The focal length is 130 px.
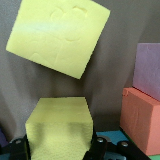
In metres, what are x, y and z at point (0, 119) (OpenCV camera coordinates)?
(-0.106, 0.053, 0.163)

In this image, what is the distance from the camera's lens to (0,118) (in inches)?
6.39

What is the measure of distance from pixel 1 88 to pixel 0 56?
39mm

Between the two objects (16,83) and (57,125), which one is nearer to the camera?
(57,125)

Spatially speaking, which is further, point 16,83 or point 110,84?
point 110,84

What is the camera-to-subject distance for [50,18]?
0.09m

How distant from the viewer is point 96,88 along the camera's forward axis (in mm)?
179

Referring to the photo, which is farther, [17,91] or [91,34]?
[17,91]

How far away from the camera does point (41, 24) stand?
0.09 m

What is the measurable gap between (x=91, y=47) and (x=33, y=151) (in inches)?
4.16

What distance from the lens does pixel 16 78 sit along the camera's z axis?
0.505 feet

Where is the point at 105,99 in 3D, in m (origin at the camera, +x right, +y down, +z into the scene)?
(0.035, 0.028, 0.186)

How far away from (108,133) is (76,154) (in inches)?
3.57

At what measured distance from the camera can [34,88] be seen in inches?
6.36

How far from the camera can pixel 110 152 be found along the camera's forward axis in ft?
0.34

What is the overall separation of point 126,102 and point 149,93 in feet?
0.11

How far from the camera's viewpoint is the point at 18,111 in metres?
0.17
